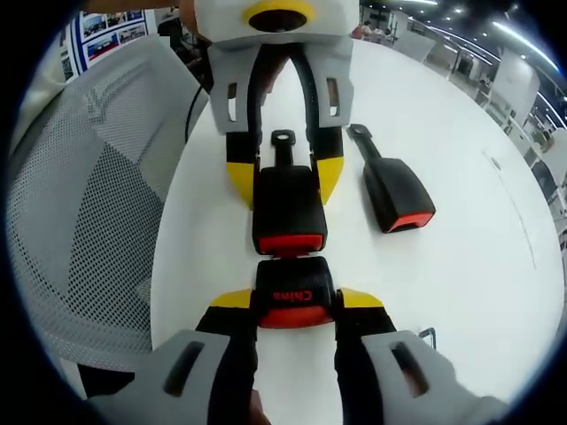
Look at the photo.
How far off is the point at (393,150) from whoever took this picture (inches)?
Around 9.0 in
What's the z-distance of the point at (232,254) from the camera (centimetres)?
Around 15.2 cm
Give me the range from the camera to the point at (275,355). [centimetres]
Around 10.9 cm
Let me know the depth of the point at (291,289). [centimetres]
Around 11.2 cm
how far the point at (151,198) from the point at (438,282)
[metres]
Around 0.425 m
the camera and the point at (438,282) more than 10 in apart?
No
